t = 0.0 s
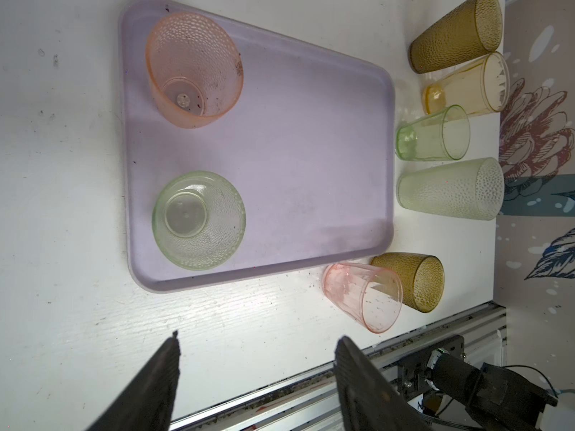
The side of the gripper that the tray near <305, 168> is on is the right.
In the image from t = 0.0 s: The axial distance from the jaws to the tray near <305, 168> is 252 mm.
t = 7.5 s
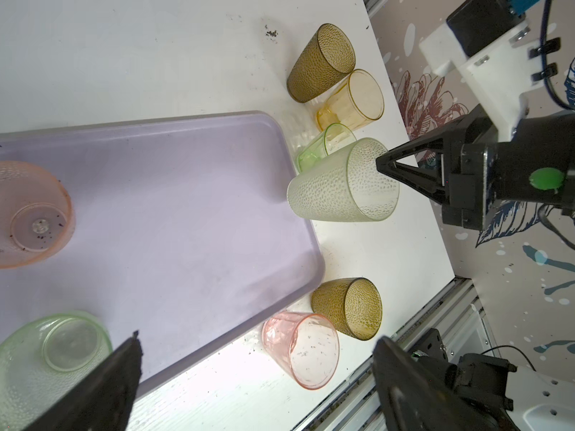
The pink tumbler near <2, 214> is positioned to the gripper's left.
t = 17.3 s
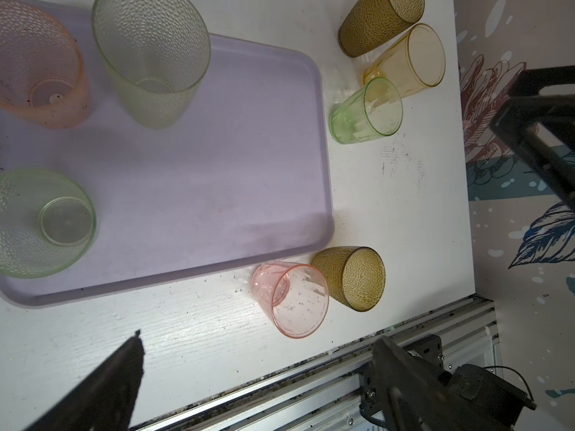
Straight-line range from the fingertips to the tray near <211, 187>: 227 mm.
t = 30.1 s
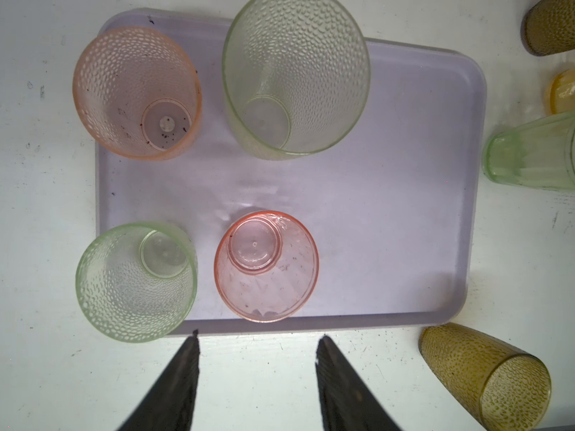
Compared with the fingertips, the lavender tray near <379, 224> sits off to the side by 134 mm right.
